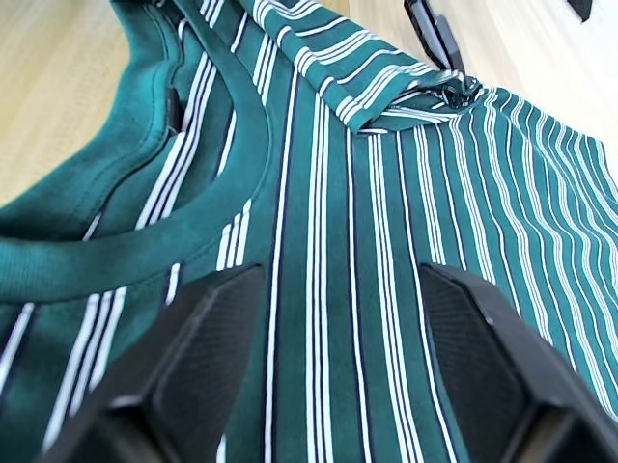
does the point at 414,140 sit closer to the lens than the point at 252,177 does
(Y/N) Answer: N
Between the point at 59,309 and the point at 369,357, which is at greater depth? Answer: the point at 369,357
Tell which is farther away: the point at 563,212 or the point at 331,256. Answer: the point at 563,212
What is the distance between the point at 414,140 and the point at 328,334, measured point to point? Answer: 16.7 cm
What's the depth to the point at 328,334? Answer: 14.3 cm
